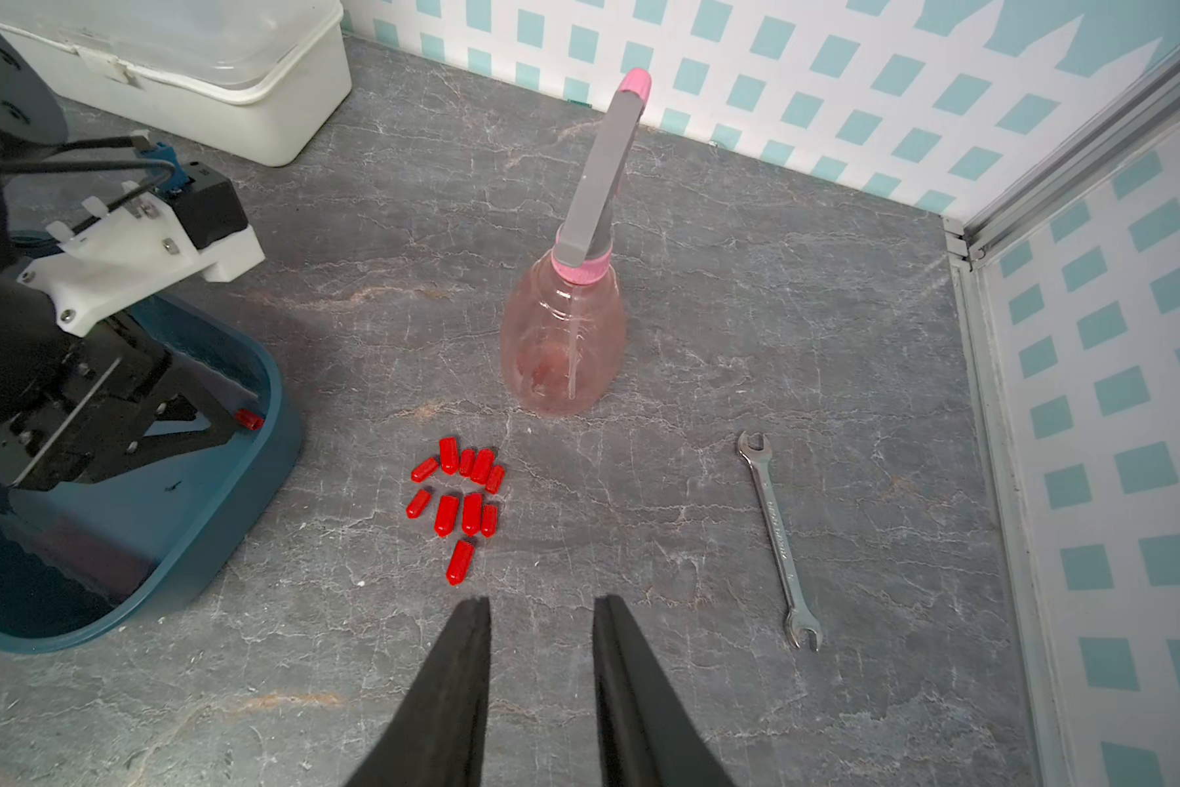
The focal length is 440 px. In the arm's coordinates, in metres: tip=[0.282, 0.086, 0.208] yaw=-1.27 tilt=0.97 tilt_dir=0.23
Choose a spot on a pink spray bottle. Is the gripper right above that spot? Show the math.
Pink spray bottle: at (561, 337)
Where the gripper would land: (511, 639)
Offset right in the picture ≈ 0.021 m
Offset up in the picture ≈ 0.148 m
Picture right, in the arm's axes = (cos(yaw), sin(yaw)) = (cos(-1.27), sin(-1.27)) = (0.296, -0.955)
Picture up, in the arm's axes = (-sin(yaw), cos(yaw)) = (0.955, 0.296)
Move = offset right × picture right + offset up × picture up = 0.021 × (0.296, -0.955) + 0.148 × (0.955, 0.296) = (0.148, 0.024) m
Target = tip + move = (0.282, 0.086) + (0.148, 0.024) = (0.430, 0.110) m
Length of the move = √(0.148² + 0.024²) = 0.150 m
Lined up (within 0.02 m)? 0.150 ≥ 0.02, so no
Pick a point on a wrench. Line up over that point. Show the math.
Wrench: at (802, 624)
Where the gripper would land: (511, 639)
Offset right in the picture ≈ 0.187 m
Offset up in the picture ≈ 0.010 m
Picture right, in the arm's axes = (cos(yaw), sin(yaw)) = (cos(-1.27), sin(-1.27)) = (0.296, -0.955)
Picture up, in the arm's axes = (-sin(yaw), cos(yaw)) = (0.955, 0.296)
Move = offset right × picture right + offset up × picture up = 0.187 × (0.296, -0.955) + 0.010 × (0.955, 0.296) = (0.065, -0.176) m
Target = tip + move = (0.282, 0.086) + (0.065, -0.176) = (0.347, -0.090) m
Length of the move = √(0.065² + (-0.176)²) = 0.188 m
Lined up before moving (within 0.02 m)? 0.188 ≥ 0.02, so no
